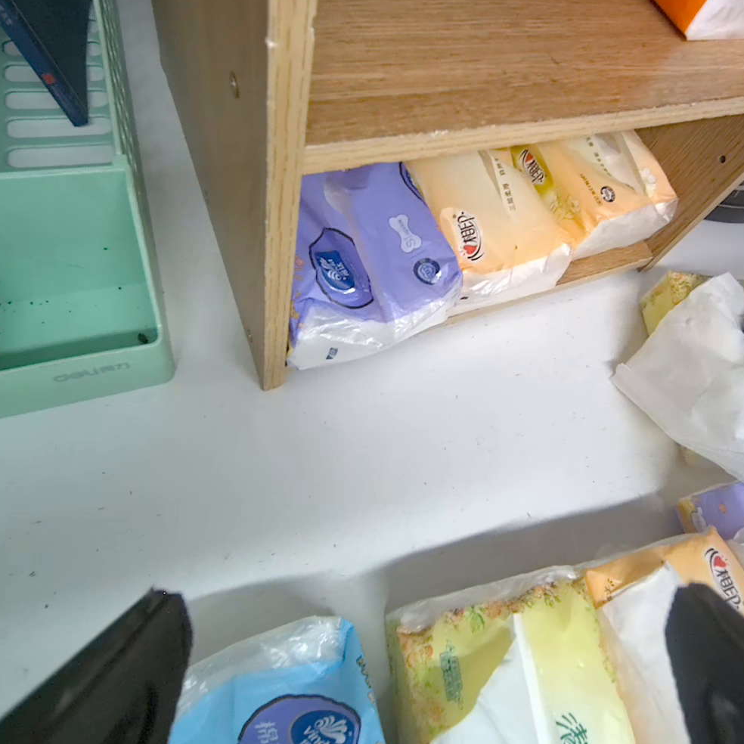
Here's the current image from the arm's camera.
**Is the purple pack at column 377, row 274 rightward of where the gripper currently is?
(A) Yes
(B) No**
(B)

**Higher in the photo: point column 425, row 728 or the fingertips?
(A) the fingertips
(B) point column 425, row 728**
(A)

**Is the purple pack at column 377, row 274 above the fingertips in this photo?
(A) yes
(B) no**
(A)

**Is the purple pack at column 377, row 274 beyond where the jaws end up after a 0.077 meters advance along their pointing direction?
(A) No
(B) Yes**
(B)

